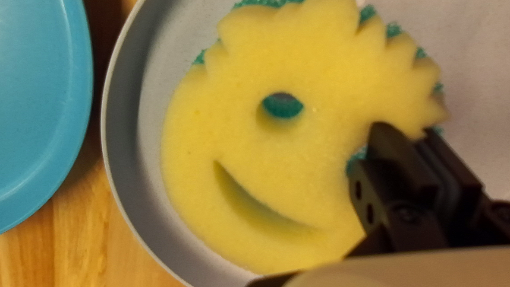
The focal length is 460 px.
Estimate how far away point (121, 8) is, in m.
0.222
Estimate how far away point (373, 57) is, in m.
0.138
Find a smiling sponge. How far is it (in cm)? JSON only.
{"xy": [311, 71], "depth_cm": 14.1}
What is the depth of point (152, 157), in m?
0.259
